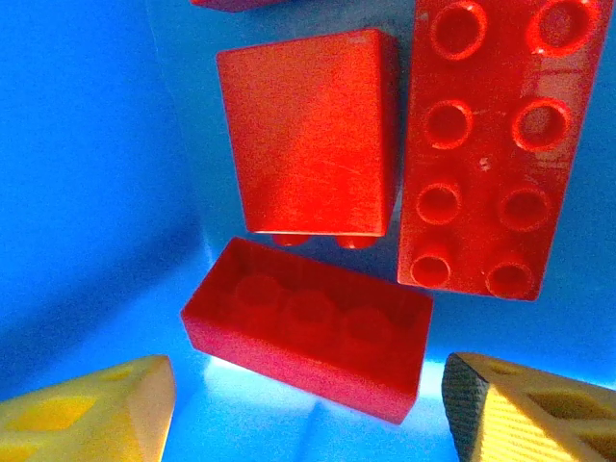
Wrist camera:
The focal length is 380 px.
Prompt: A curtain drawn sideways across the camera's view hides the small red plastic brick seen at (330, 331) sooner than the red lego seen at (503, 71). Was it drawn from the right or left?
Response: left

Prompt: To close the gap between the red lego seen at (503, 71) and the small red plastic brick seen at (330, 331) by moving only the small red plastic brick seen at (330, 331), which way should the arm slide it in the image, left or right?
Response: right

